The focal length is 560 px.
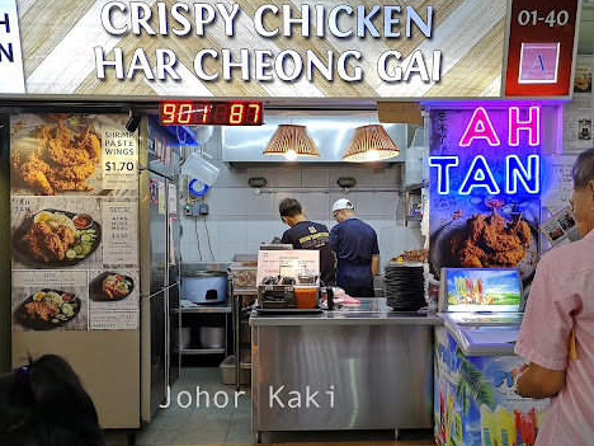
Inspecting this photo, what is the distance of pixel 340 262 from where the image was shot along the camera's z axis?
616 centimetres

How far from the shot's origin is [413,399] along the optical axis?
13.9ft

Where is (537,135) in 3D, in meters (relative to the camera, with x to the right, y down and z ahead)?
(1.86, -0.68, 4.30)

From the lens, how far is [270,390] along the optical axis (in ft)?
13.8

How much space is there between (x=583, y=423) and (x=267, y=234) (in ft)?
22.3

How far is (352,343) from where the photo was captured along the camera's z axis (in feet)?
13.9

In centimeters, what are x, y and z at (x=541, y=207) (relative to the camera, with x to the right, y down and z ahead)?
(191, -12, 433)

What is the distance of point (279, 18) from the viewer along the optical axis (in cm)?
390

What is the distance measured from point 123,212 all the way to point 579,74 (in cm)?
363

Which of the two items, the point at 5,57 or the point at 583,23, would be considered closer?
the point at 5,57

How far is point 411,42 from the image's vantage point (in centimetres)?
396

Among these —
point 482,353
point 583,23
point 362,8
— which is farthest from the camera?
point 583,23

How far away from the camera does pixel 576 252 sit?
5.08 ft

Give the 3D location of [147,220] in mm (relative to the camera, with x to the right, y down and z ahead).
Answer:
(-1155, -18, 4360)

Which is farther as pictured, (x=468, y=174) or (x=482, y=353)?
(x=468, y=174)

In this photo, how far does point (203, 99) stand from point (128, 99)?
20.5 inches

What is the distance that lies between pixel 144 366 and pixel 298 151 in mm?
2672

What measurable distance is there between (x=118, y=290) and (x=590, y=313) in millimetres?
3541

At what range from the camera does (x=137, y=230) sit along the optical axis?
430cm

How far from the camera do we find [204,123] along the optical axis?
405 centimetres

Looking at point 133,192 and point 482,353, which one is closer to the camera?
point 482,353

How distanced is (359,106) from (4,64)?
8.23ft

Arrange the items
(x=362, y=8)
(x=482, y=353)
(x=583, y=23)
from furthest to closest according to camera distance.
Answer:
(x=583, y=23) > (x=362, y=8) > (x=482, y=353)
